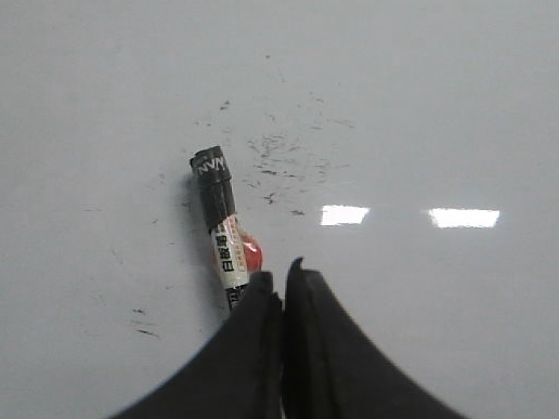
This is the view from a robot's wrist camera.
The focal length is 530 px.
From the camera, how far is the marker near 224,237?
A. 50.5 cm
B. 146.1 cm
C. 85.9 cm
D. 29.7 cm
D. 29.7 cm
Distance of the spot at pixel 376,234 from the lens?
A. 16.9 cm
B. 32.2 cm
B. 32.2 cm
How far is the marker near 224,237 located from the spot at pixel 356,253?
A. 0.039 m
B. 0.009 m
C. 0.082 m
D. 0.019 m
C. 0.082 m
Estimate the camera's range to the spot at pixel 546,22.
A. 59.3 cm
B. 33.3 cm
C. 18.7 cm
B. 33.3 cm
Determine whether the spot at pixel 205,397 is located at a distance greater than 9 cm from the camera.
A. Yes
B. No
B. No
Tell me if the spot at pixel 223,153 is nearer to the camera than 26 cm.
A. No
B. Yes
A. No
